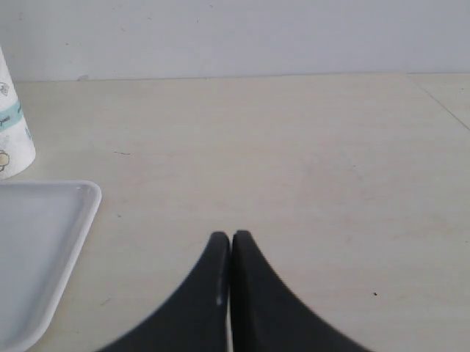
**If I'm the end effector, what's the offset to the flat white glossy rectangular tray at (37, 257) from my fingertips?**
Your fingertips get to the flat white glossy rectangular tray at (37, 257) if you move the hand 0.170 m to the left, 0.119 m down and 0.171 m forward.

